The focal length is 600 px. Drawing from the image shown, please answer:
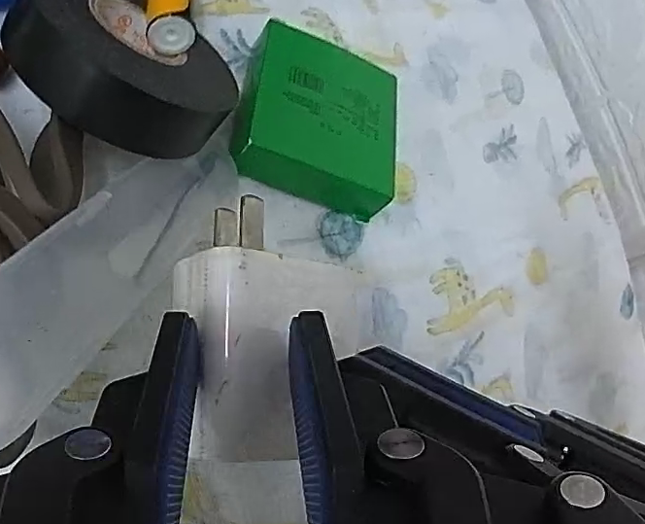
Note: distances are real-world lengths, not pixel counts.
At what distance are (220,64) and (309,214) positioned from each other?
0.06m

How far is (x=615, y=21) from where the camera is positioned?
1.210ft

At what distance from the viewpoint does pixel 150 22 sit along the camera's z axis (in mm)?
159

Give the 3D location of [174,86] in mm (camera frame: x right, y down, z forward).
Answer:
(-39, -47, 151)

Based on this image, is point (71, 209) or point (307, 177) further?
point (307, 177)

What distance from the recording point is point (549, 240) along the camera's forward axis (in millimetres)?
284

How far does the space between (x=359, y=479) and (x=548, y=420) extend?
0.09 m

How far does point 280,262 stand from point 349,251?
0.281 feet

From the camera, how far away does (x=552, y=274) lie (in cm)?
27.7

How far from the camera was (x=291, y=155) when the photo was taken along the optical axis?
0.643ft

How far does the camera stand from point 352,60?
22.4 centimetres

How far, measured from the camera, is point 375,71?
0.23m

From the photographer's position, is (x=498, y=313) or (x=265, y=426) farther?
(x=498, y=313)

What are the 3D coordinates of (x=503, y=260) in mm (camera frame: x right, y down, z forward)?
(82, 1, 262)

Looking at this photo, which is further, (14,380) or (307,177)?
(307,177)

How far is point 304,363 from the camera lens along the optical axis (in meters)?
0.11

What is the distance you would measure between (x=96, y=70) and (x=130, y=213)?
0.122ft
